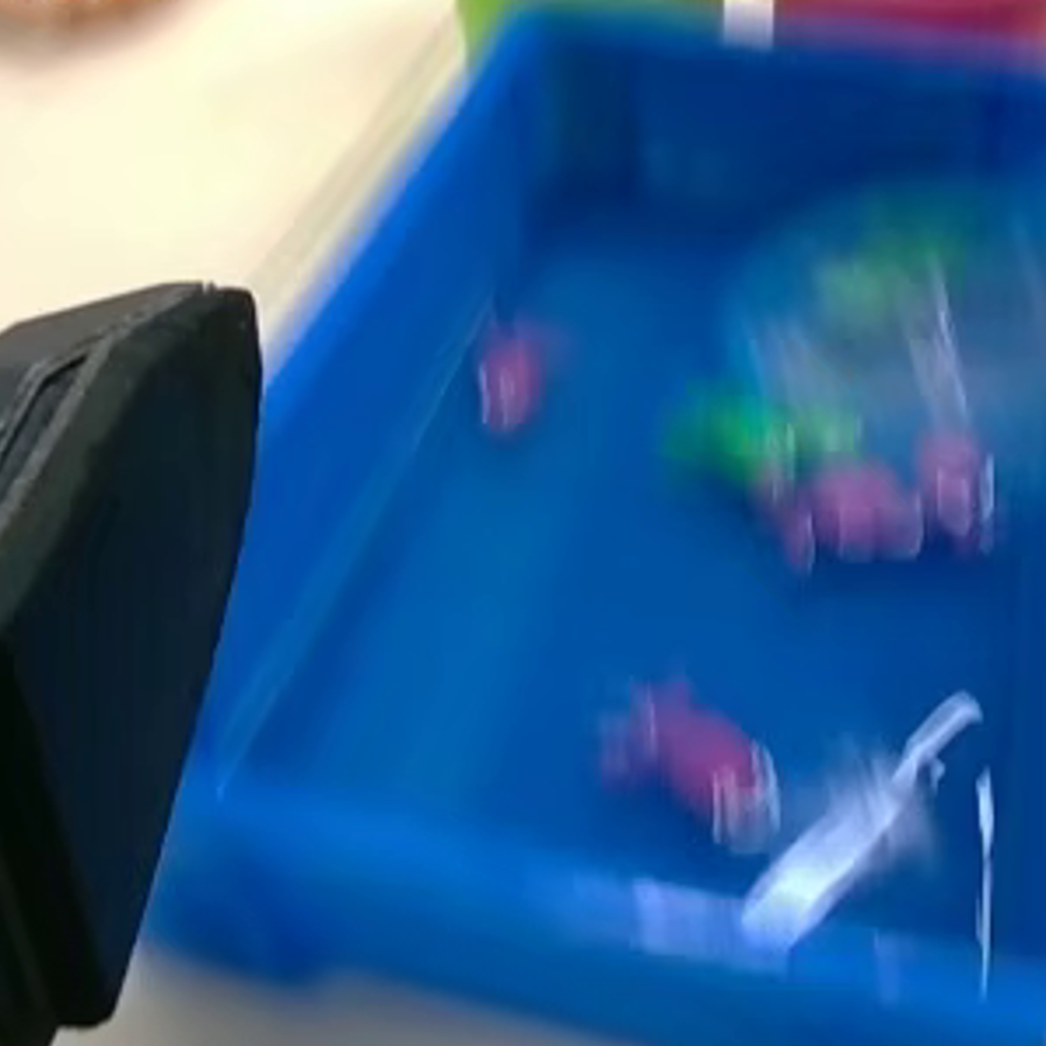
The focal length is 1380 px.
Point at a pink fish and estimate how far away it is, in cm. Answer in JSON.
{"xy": [680, 746], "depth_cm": 29.6}
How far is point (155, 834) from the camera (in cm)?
7.5
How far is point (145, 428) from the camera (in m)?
0.073
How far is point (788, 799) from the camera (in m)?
0.287
